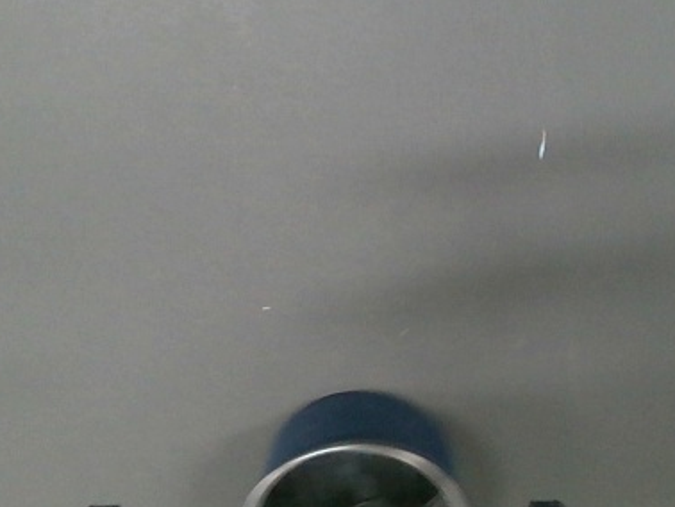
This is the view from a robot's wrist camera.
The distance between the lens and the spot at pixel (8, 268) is 54.3 cm.
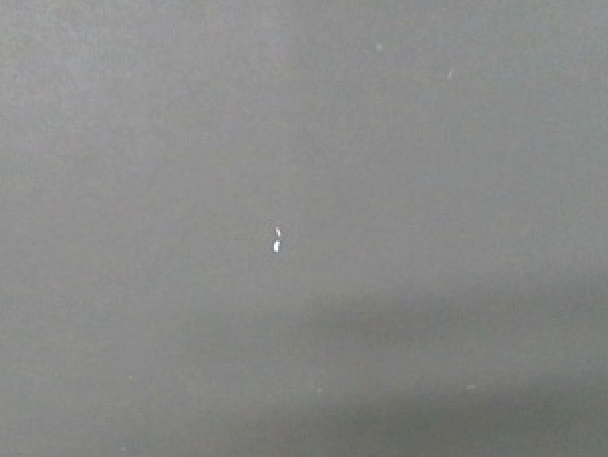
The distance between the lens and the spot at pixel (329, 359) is 52.0 cm.
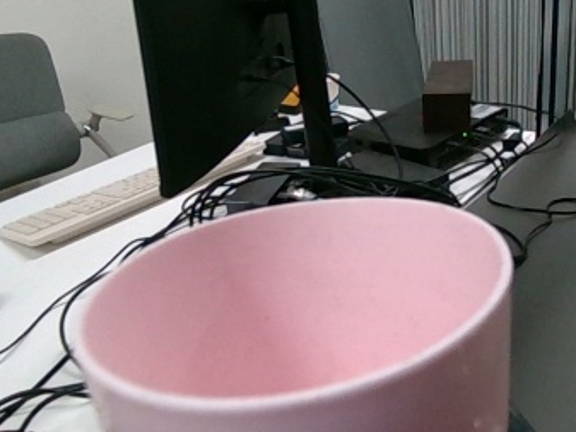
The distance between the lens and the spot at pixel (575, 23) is 105.5 cm.
